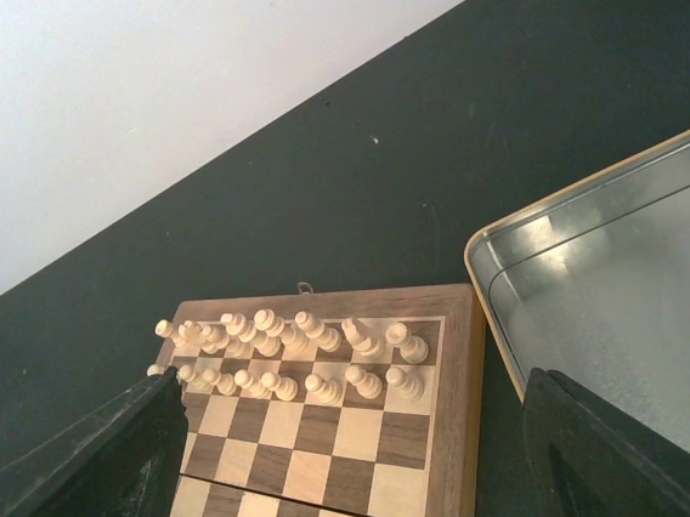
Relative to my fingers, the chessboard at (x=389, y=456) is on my right.
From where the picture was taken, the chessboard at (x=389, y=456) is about 10.8 inches away.
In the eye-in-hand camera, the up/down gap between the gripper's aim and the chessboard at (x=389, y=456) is 6.5 inches down.
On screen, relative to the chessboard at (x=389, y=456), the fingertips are higher.
